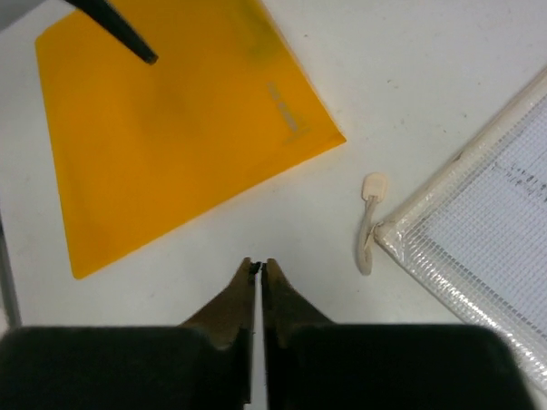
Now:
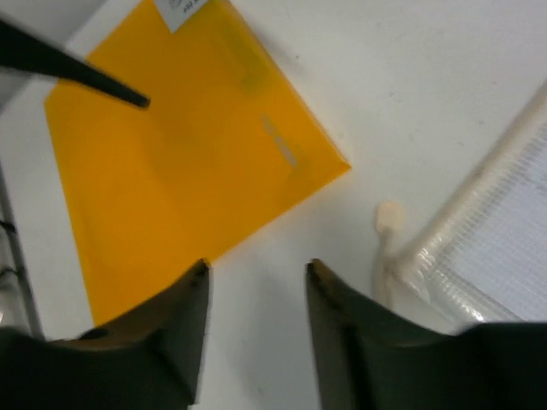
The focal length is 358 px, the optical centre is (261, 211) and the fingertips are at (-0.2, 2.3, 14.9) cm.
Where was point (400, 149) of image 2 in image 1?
[392, 129]
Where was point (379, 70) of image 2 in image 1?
[381, 58]
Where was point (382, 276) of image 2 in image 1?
[364, 238]
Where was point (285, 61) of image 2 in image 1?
[294, 37]
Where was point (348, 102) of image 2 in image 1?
[350, 82]
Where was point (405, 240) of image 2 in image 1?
[387, 208]
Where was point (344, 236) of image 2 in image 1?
[332, 200]
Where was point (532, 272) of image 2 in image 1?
[495, 244]
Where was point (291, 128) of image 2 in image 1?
[294, 99]
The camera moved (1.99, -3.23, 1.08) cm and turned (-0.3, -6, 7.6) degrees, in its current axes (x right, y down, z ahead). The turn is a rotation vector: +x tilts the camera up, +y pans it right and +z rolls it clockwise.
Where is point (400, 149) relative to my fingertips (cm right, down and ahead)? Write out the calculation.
Same point in image 1: (392, 129)
Lens distortion: small
With the camera's turn undone = (392, 129) rotated by (0.3, 6, -7.6) degrees = (424, 103)
Shift in y = 103 - 149 = -46 px
Pixels from centre = 103 - 211 = -108 px
Depth = (focal length · move down - pixels from centre · move ahead) / shift = (358 · (-3.23) - (-108) · 1.08) / (-46) = (-1156.34 - (-116.64)) / (-46) = -1039.7 / (-46) = 22.6 cm
Right of the camera = (x - centre x) · depth / focal length = (400 - 261) · 22.6 / 358 = 8.8 cm
Down from the camera = (y - centre y) · depth / focal length = (149 - 211) · 22.6 / 358 = -3.9 cm
Offset = (right, down, depth) - fingertips = (8.8, -3.9, 22.6) - (-0.2, 2.3, 14.9) = (9.0, -6.2, 7.7) cm
Would the fingertips close on that exact spot? no
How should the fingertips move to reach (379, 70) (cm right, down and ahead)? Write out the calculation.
Same point in image 1: (381, 58)
Lens distortion: small
With the camera's turn undone = (381, 58) rotated by (0.3, 6, -7.6) degrees = (402, 32)
Shift in y = 32 - 70 = -38 px
Pixels from centre = 32 - 211 = -179 px
Depth = (focal length · move down - pixels from centre · move ahead) / shift = (358 · (-3.23) - (-179) · 1.08) / (-38) = (-1156.34 - (-193.32)) / (-38) = -963.02 / (-38) = 25.3 cm
Right of the camera = (x - centre x) · depth / focal length = (379 - 261) · 25.3 / 358 = 8.3 cm
Down from the camera = (y - centre y) · depth / focal length = (70 - 211) · 25.3 / 358 = -10.0 cm
Offset = (right, down, depth) - fingertips = (8.3, -10.0, 25.3) - (-0.2, 2.3, 14.9) = (8.5, -12.3, 10.4) cm
Would the fingertips close on that exact spot? no
